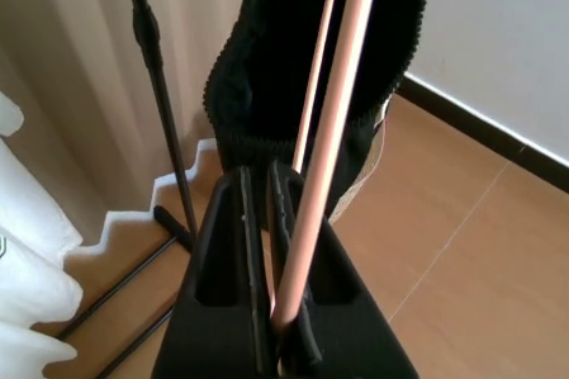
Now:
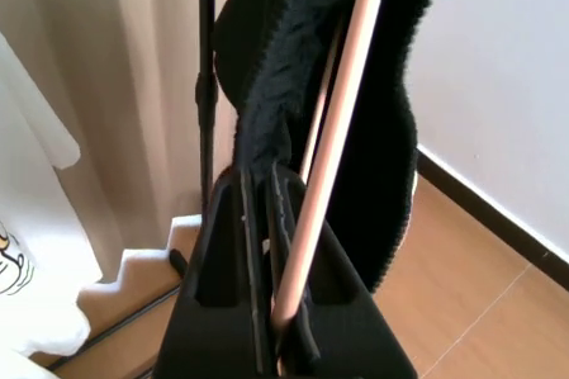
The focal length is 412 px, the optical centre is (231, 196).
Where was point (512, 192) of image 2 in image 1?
[484, 92]
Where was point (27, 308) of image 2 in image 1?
[9, 281]
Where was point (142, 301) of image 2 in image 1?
[134, 260]
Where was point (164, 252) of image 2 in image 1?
[149, 212]
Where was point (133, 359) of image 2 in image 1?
[137, 317]
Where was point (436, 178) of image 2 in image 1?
[408, 91]
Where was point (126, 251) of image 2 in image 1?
[109, 214]
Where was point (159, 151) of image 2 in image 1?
[120, 107]
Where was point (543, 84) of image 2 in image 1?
out of view
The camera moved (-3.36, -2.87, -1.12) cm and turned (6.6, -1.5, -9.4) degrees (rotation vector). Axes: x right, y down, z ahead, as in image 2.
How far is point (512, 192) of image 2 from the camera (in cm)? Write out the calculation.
Same point in image 1: (484, 92)
Lens distortion: small
Without the rotation = (484, 92) rotated by (-6.6, 1.5, 9.4) degrees = (505, 183)
Disparity in y = 183 − 192 = -9 px, too small to triangulate
Depth by eye ≈ 125.1 cm
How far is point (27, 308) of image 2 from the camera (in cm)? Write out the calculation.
Same point in image 1: (9, 281)
Lens distortion: small
Without the rotation = (9, 281) rotated by (-6.6, 1.5, 9.4) degrees = (2, 293)
Disparity in x = 2 − 27 = -25 px
Pixels from centre = 2 − 231 = -229 px
Depth = (focal length × move right − pixels from centre × move ahead) / disparity = (412 × (-3.36) − (-229) × (-1.12)) / (-25) = (-1384.32 − 256.48) / (-25) = -1640.8 / (-25) = 65.6 cm
